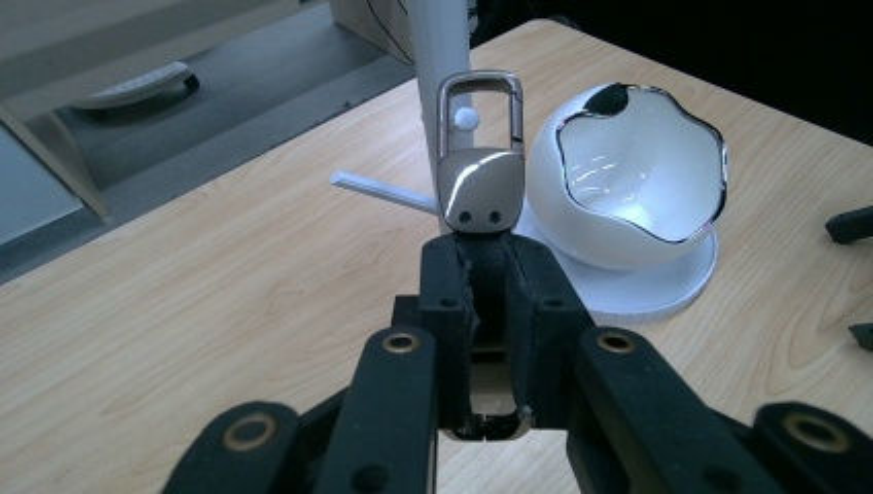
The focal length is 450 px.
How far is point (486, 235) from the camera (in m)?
0.12
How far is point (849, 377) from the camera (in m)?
0.28
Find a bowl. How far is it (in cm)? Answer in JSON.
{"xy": [626, 171], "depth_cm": 35.2}
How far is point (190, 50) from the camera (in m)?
1.18
